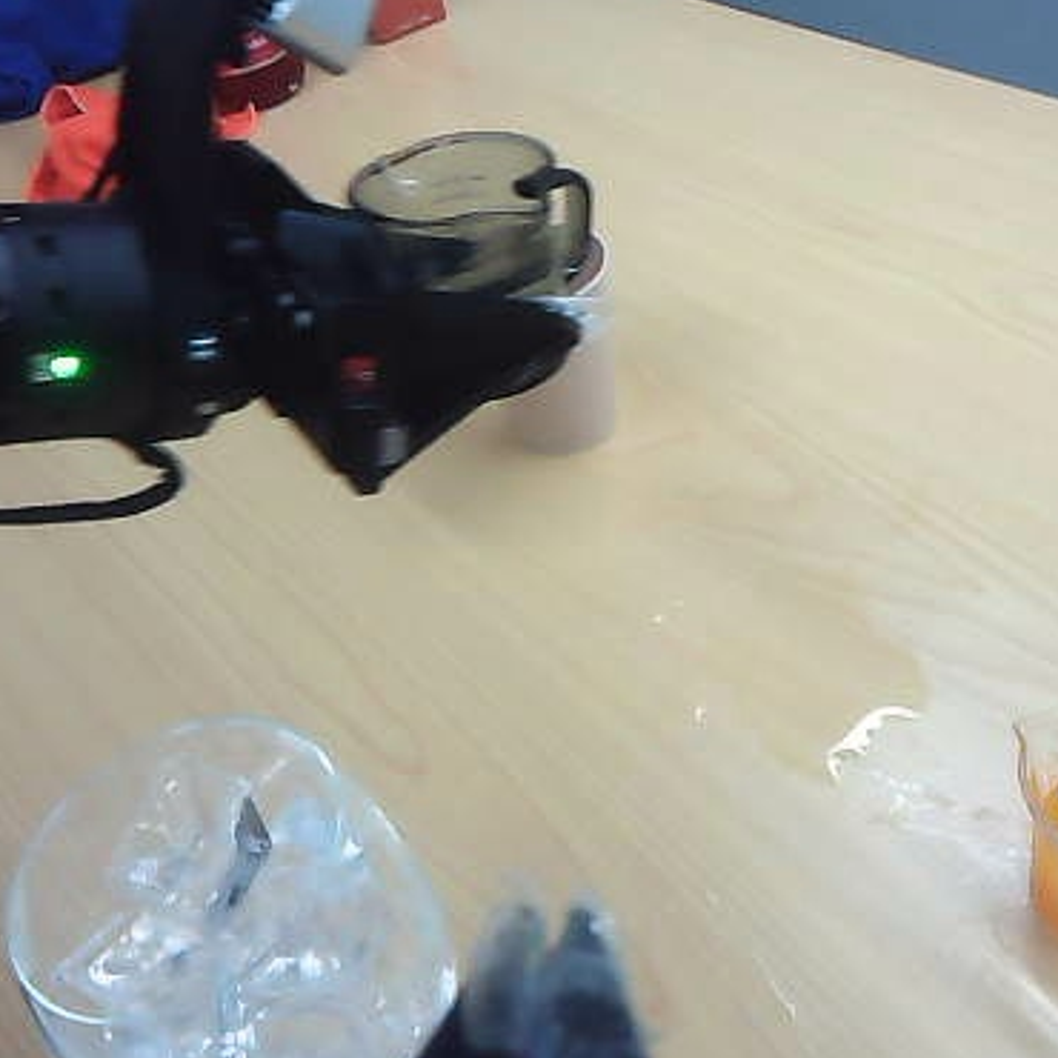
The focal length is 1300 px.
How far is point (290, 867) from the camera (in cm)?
27.1
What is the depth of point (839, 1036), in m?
0.399
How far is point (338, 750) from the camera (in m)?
0.510
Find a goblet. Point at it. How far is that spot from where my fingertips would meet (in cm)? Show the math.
Where the fingertips would meet: pixel (555, 933), depth ≈ 9.6 cm
Goblet: pixel (235, 930), depth ≈ 26.5 cm
Forward = object depth − fingertip depth = 26.5 − 9.6 = 16.9 cm
Right of the fingertips ≈ -8.0 cm
Down from the fingertips ≈ 6.5 cm
Total distance = √(forward² + right² + down²) = √(16.9² + (-8.0)² + 6.5²) = 19.8 cm
